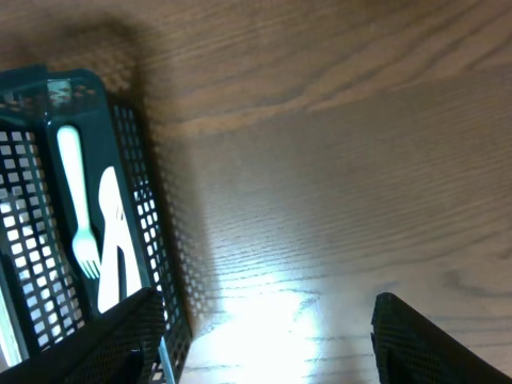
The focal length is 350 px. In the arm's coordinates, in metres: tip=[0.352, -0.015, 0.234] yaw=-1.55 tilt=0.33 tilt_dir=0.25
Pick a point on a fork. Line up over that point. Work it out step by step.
Fork: pixel (84, 246)
Spot straight below the gripper: (287, 199)
Error right in the picture ≈ -0.203 m
Error up in the picture ≈ -0.049 m
Picture right, in the arm's axes = (cos(yaw), sin(yaw)) = (cos(-1.55), sin(-1.55)) = (0.021, -1.000)
Picture up, in the arm's axes = (-sin(yaw), cos(yaw)) = (1.000, 0.021)
Move = error right × picture right + error up × picture up = -0.203 × (0.021, -1.000) + (-0.049) × (1.000, 0.021) = (-0.053, 0.202) m
Target = tip + move = (0.352, -0.015) + (-0.053, 0.202) = (0.299, 0.187) m
Length of the move = √((-0.053)² + 0.202²) = 0.209 m
Already lined up (within 0.02 m)? 0.209 ≥ 0.02, so no
